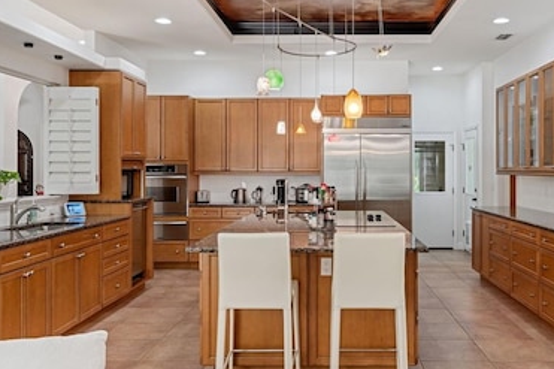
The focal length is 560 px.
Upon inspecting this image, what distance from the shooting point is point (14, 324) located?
13.3 feet

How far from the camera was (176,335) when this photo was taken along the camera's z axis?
16.2 ft

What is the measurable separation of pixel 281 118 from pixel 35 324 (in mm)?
4823

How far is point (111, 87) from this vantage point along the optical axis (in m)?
6.46

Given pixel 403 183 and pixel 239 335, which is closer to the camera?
pixel 239 335

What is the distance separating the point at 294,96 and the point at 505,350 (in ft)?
16.6

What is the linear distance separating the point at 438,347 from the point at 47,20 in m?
5.00

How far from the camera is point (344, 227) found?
460 centimetres

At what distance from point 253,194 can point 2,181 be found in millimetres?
4250

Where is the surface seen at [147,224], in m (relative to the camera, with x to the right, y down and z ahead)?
(-1.58, 0.49, 7.18)

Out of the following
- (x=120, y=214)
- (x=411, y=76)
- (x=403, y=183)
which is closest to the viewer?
(x=120, y=214)

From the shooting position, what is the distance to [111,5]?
18.3 ft

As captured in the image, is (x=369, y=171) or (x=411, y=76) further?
(x=411, y=76)

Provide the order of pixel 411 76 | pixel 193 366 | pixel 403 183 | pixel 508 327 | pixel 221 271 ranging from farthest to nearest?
pixel 411 76 → pixel 403 183 → pixel 508 327 → pixel 193 366 → pixel 221 271

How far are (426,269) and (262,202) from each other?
2566 mm

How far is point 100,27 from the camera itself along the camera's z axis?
257 inches

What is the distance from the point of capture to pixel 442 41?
674 cm

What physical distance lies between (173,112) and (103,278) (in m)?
3.26

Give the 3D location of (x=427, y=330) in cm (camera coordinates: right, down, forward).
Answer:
(132, 127, 486)

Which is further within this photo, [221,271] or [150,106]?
[150,106]

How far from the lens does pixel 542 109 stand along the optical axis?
5442 mm

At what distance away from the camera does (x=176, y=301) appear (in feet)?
20.5

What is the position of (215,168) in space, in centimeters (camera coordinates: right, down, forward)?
(-89, -25, 844)
